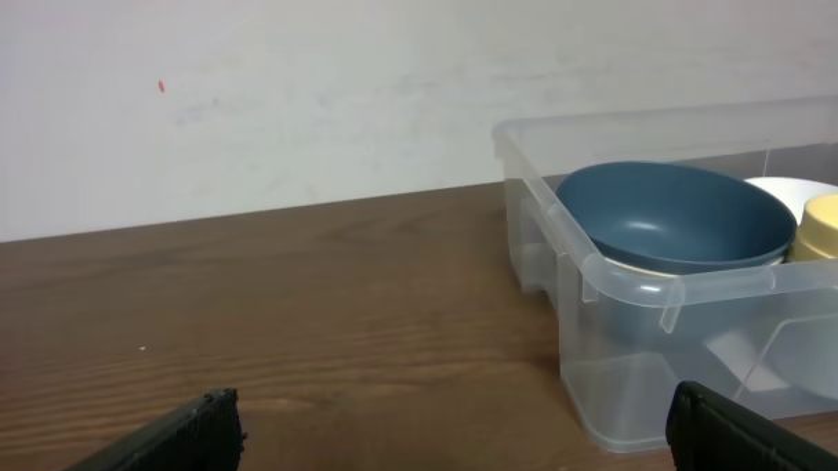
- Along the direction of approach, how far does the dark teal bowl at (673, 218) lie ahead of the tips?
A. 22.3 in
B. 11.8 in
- B
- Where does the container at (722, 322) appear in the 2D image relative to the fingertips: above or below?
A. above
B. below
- A
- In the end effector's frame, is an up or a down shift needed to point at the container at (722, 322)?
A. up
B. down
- B
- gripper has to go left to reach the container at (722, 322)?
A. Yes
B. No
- B
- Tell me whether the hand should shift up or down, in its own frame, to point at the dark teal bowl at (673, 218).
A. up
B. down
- B
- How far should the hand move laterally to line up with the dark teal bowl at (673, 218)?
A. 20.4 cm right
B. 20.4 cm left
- A
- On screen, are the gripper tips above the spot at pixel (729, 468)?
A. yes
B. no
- A
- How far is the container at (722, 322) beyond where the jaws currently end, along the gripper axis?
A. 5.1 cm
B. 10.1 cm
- B
